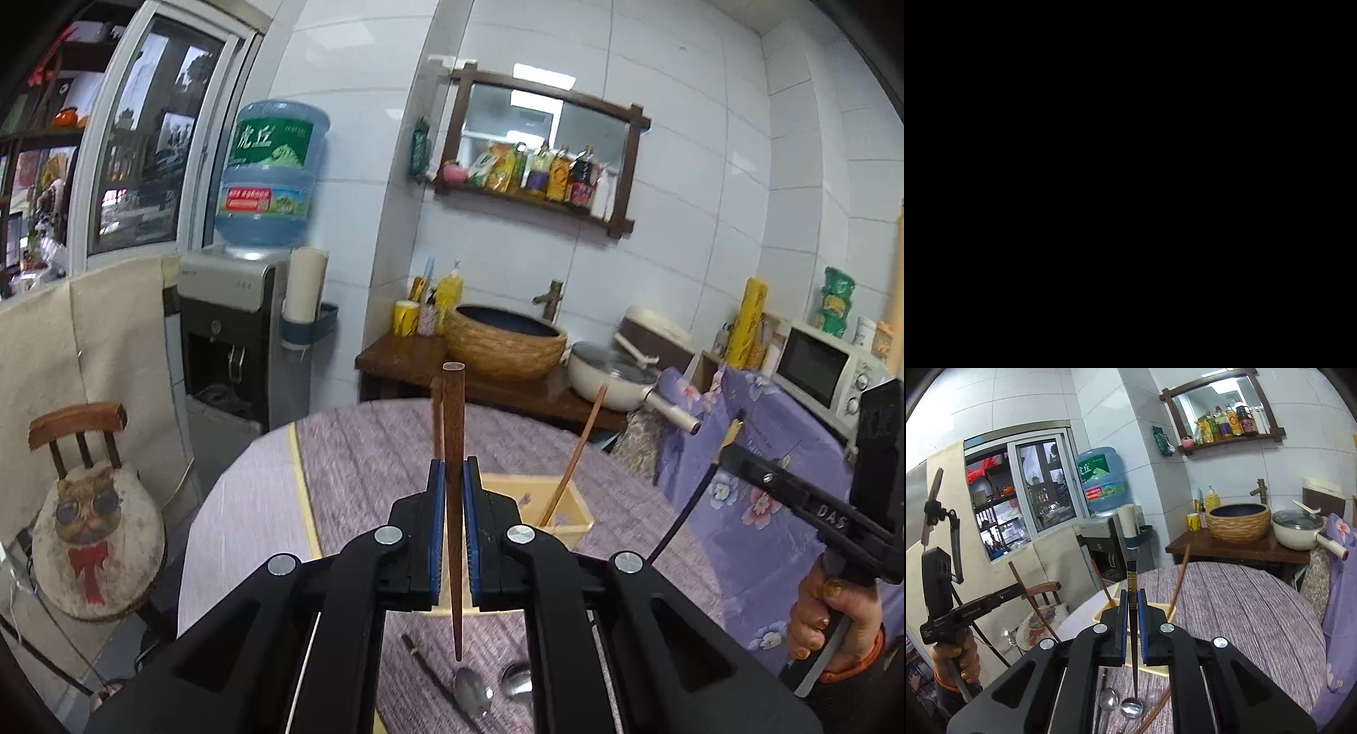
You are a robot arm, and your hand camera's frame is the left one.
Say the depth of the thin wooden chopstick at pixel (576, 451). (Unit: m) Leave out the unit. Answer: 0.329
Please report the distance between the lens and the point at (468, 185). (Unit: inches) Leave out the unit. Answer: 41.8
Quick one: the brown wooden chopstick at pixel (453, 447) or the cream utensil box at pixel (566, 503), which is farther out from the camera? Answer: cream utensil box
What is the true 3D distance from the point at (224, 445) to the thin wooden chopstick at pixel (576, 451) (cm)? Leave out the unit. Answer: 93.4
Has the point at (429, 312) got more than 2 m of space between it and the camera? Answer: No.
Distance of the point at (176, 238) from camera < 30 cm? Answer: No.
